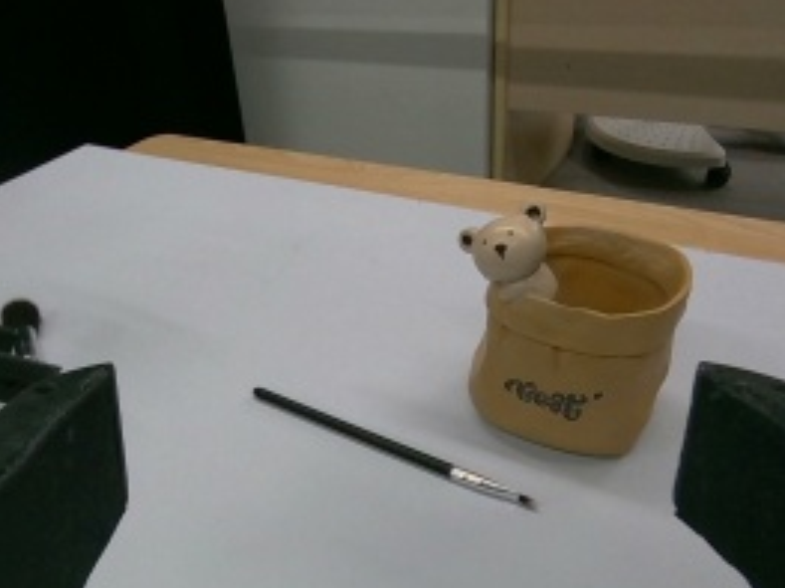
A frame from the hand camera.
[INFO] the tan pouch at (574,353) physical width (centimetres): 7.1
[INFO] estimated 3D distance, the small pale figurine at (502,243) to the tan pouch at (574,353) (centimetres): 5.1
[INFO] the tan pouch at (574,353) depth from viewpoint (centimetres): 24.8
